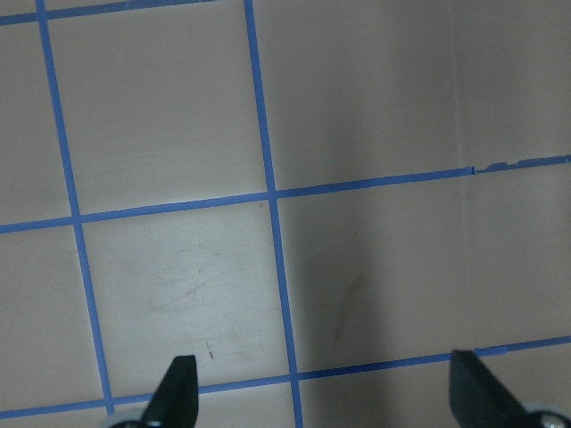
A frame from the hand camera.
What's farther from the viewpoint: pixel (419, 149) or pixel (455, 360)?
Pixel (419, 149)

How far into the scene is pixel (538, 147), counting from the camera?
About 51.8 cm

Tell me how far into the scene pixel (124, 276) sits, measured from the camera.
About 51.8 cm

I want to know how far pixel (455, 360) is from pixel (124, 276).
About 46.0 cm

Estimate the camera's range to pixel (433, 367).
About 54.7 cm

